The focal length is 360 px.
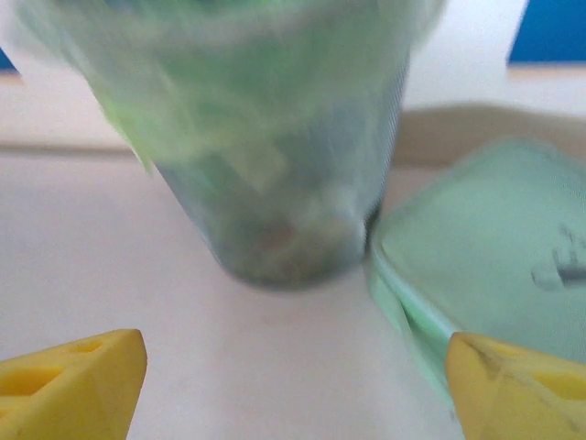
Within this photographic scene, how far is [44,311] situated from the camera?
408 mm

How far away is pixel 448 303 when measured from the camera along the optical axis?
26.3cm

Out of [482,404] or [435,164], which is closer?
[482,404]

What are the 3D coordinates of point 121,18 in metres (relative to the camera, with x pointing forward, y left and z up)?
(0.167, 0.080, 0.094)

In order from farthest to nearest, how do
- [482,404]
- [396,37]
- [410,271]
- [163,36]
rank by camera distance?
[410,271], [396,37], [163,36], [482,404]

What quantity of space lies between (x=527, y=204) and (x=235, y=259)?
0.893 ft

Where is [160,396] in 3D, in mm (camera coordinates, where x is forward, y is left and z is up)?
(332, 121, -164)

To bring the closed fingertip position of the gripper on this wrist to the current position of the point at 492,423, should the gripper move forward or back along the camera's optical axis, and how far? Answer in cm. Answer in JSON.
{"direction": "back", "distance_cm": 1.9}

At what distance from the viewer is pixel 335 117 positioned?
213mm

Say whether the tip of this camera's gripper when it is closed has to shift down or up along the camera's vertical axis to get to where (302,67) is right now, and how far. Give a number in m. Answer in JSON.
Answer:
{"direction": "up", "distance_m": 0.107}

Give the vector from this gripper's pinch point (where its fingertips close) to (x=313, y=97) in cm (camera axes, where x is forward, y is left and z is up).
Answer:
(9.4, -1.0, 9.8)

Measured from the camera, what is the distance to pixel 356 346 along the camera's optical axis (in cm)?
34.0

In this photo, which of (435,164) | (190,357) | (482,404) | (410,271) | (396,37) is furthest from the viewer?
(435,164)

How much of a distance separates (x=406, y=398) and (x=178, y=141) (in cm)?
27.5

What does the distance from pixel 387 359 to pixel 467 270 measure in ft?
0.367

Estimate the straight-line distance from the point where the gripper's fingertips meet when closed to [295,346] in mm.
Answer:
268

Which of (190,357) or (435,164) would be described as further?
(435,164)

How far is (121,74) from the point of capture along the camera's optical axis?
0.190 meters

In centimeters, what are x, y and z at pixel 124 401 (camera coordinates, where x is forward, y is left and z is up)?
(8.5, 4.0, -4.3)

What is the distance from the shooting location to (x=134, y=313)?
392mm

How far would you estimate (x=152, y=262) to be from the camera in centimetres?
43.4

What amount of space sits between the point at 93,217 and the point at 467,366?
1.715ft

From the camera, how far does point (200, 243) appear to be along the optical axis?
44.6 cm

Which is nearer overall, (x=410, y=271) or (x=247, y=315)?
(x=410, y=271)

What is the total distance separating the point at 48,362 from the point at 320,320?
308 mm

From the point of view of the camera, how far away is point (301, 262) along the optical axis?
1.132 feet

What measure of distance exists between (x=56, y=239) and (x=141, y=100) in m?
0.379
